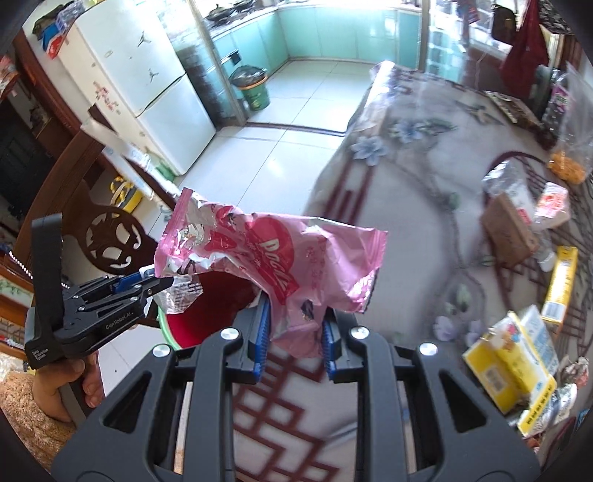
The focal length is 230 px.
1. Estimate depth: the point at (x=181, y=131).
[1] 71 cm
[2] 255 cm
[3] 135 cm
[3]
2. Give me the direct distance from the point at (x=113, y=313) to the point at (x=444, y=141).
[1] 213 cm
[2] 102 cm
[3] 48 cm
[3]
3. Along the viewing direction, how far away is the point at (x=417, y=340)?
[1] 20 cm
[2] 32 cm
[1]
